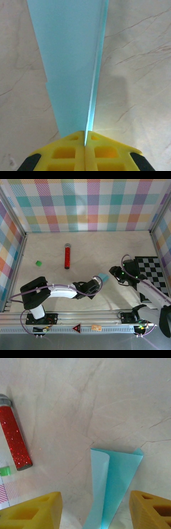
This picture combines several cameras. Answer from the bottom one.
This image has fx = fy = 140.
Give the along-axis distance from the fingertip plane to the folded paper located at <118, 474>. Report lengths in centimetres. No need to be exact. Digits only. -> 9
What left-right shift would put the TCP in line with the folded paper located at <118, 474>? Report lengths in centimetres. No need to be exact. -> right by 3
